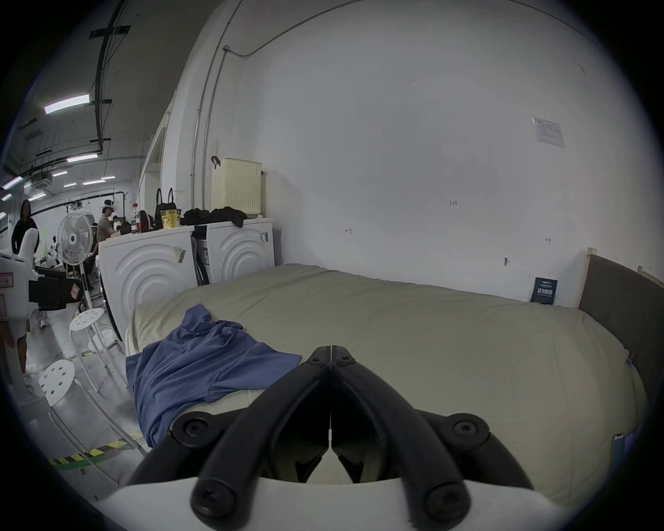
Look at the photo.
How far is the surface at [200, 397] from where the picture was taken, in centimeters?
29.5 cm

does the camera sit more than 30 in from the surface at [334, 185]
yep

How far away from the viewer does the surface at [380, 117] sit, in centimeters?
100.4 cm

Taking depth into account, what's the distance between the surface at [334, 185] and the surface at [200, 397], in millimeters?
1333 mm

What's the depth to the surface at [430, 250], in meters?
1.042 m

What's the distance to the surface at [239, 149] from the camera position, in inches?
70.4 in

